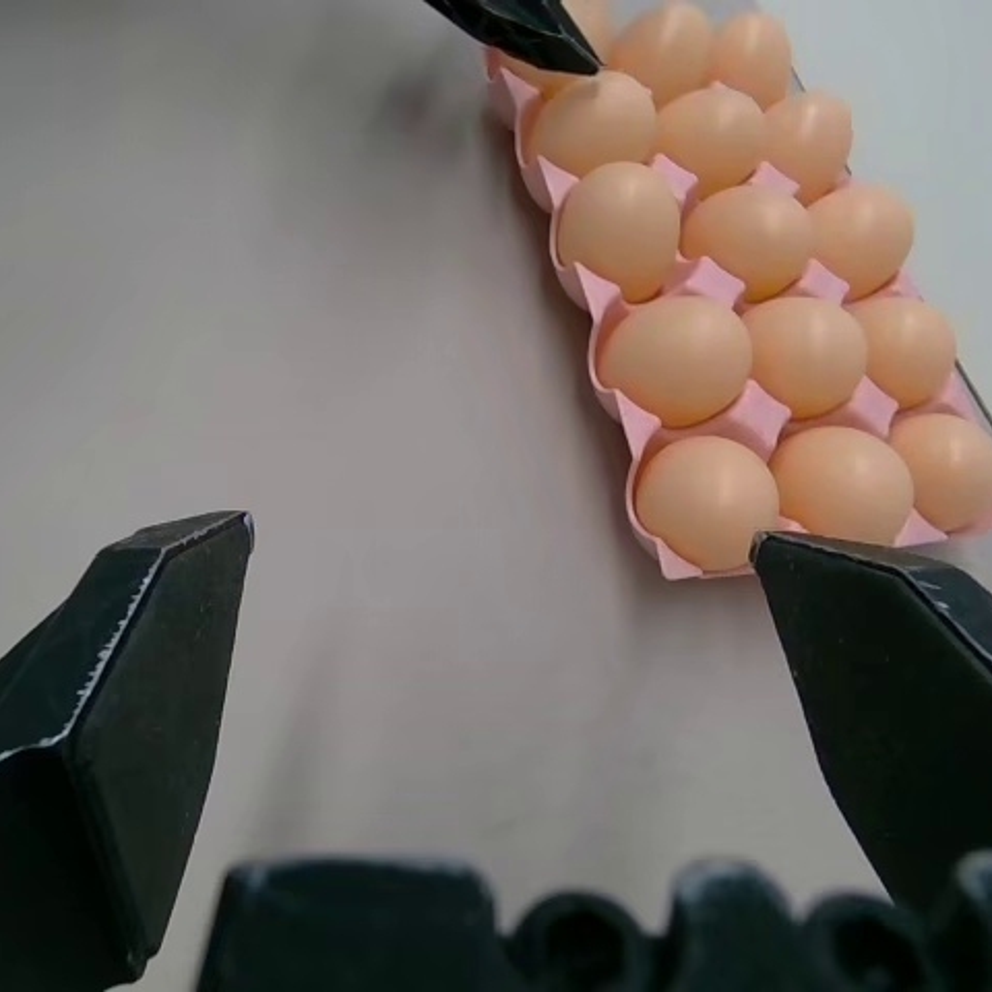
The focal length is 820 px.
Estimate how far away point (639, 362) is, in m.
0.240
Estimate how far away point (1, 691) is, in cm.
6.0
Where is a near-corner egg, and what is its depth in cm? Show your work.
Location: (676, 356)
Edge pixels: (625, 319), (739, 394)
Size in the image = √((739 − 625)² + (394 − 319)²) = 136 px
True size ≈ 4.0 cm
Depth = focal length × true size ÷ size in the image = 820 × 4.0 ÷ 136 = 24.1 cm
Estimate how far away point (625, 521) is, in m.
0.259
